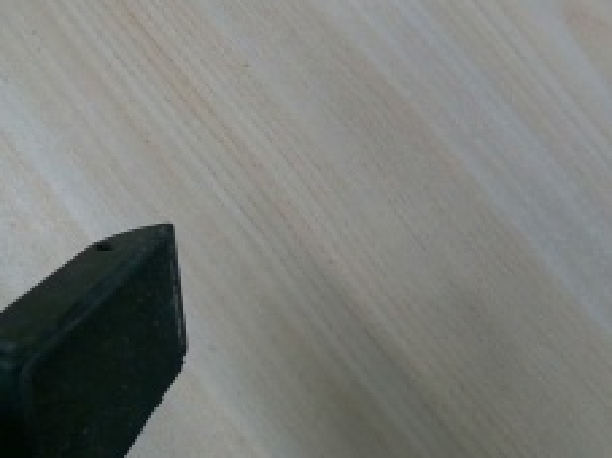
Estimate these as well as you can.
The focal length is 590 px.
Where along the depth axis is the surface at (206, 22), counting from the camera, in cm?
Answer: 15.4 cm
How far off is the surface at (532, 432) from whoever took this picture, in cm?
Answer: 13.3 cm
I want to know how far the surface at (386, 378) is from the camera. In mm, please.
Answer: 138 mm
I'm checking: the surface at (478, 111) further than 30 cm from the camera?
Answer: no
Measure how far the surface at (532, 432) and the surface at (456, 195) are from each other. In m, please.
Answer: 0.060 m
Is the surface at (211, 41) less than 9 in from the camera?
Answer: yes
